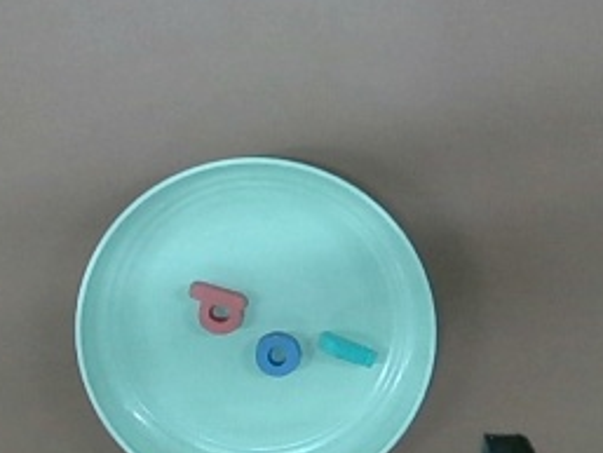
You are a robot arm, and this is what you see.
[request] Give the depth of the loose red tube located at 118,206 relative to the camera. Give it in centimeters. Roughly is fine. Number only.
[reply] Not in view.
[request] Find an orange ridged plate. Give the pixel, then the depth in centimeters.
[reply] Can't see any orange ridged plate.
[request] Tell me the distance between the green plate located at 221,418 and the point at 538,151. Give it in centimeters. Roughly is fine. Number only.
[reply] 24
